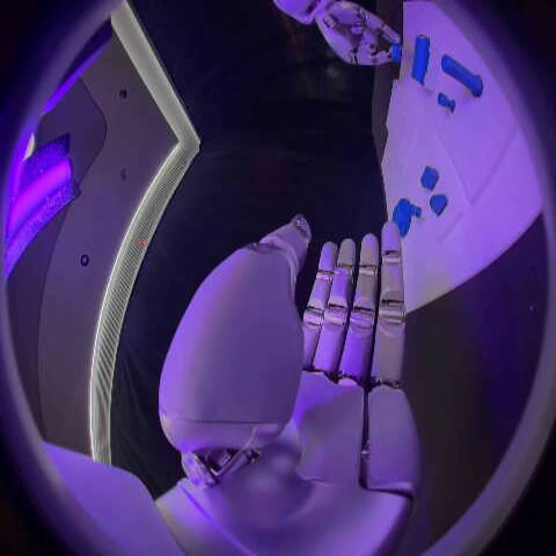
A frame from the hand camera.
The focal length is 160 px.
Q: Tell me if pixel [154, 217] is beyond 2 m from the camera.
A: nope
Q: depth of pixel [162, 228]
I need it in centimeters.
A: about 106.0 cm
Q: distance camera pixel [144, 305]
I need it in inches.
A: about 35.3 in
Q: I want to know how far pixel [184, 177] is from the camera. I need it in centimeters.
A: about 121.0 cm
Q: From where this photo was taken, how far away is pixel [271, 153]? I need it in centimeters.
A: about 91.3 cm
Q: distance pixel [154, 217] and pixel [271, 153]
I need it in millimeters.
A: about 1063 mm
